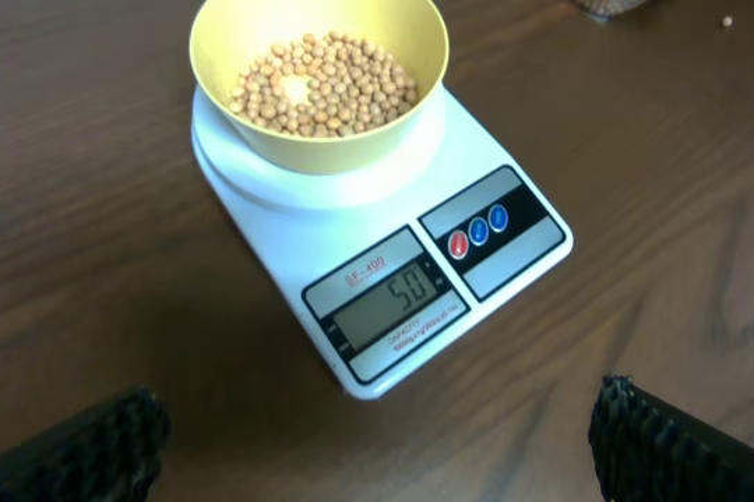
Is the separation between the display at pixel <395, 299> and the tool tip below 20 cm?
Yes.
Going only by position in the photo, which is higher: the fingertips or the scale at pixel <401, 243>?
The scale at pixel <401, 243>.
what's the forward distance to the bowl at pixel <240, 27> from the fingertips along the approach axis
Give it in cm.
18.7 cm.
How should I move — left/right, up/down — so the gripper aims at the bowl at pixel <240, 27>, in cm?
Left: 7.2 cm, then up: 7.4 cm.
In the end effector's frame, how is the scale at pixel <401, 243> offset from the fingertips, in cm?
Right: 1.0 cm, then down: 2.8 cm, then forward: 14.3 cm.
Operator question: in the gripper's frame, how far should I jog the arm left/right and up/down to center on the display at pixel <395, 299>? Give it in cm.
Right: 0.7 cm, then down: 4.9 cm.
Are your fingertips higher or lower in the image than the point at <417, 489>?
Higher.
